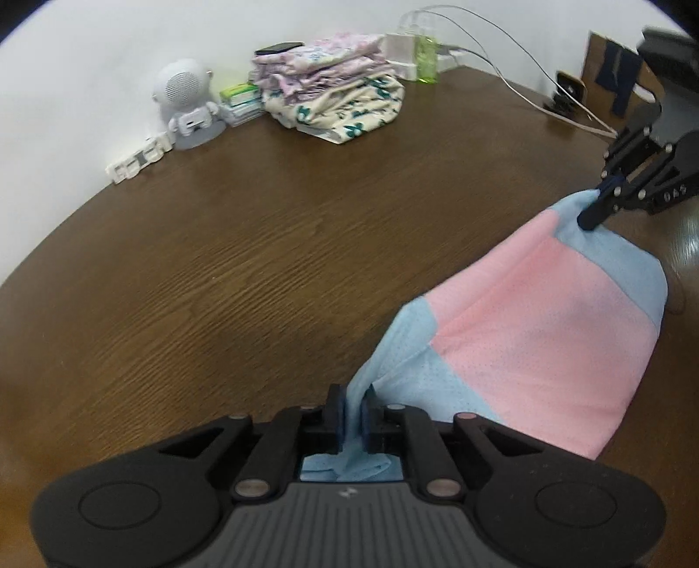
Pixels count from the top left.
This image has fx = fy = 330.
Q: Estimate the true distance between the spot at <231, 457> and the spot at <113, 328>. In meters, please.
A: 0.224
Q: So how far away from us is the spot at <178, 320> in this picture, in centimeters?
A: 21.7
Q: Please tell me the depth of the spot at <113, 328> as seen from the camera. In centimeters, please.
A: 22.1
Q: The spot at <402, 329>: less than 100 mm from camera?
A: No
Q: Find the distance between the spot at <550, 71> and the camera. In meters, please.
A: 0.674
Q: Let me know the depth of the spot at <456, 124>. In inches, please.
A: 13.4
